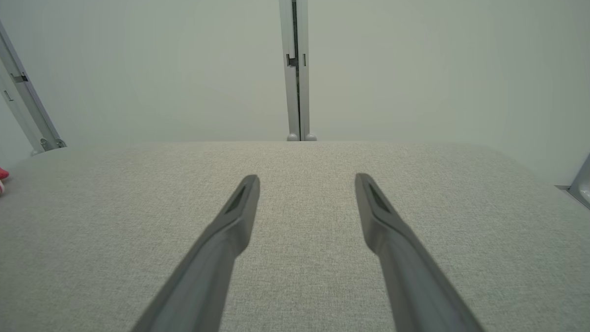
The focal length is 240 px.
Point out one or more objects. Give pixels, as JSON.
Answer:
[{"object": "grey bracket", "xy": [578, 182]}]

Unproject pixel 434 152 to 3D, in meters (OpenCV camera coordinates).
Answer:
(0.254, -0.025, 0.435)

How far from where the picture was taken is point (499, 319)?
7.48 inches

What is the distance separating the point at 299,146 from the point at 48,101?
1063 mm

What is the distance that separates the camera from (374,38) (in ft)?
2.233

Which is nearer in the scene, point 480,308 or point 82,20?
point 480,308

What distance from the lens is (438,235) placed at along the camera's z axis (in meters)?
0.264

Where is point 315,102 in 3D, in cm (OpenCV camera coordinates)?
(6.8, -20.7, 79.4)

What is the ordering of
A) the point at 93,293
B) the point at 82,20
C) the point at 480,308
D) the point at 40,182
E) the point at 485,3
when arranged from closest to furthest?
the point at 480,308 → the point at 93,293 → the point at 40,182 → the point at 485,3 → the point at 82,20

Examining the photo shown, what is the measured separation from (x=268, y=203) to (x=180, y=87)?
0.689 metres

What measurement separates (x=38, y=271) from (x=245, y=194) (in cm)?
31.7

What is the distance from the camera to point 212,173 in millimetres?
393

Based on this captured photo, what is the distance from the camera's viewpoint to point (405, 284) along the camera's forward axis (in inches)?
2.57

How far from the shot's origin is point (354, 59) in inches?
28.11

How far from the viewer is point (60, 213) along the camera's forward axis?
330 millimetres

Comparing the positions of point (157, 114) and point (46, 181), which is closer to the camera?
point (46, 181)

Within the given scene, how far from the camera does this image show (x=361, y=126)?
2.666ft
